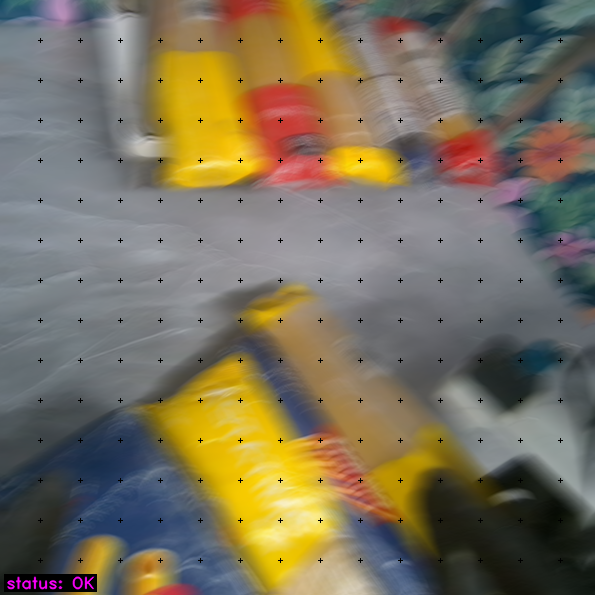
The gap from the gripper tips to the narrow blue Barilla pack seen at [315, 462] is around twenty-one centimetres.
